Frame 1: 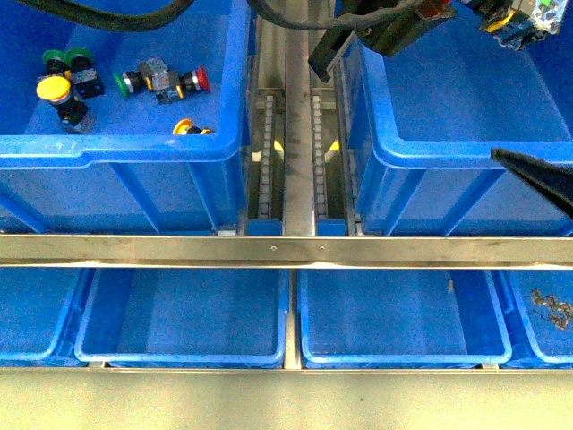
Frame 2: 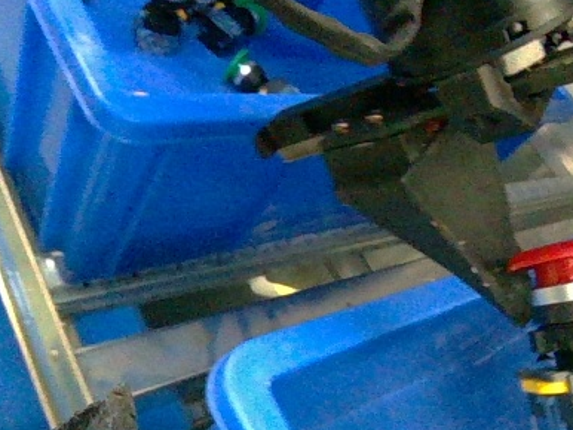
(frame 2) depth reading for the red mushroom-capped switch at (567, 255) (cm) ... 18.5
